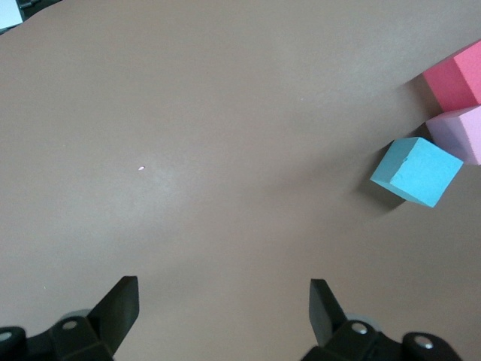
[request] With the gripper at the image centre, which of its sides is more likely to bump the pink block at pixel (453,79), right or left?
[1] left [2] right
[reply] [2] right
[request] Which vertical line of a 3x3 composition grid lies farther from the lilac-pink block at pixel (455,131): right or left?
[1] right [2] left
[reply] [2] left
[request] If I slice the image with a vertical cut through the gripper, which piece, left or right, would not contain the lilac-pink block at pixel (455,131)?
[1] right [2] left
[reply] [2] left
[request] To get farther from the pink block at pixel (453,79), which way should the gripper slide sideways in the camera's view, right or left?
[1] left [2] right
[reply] [1] left
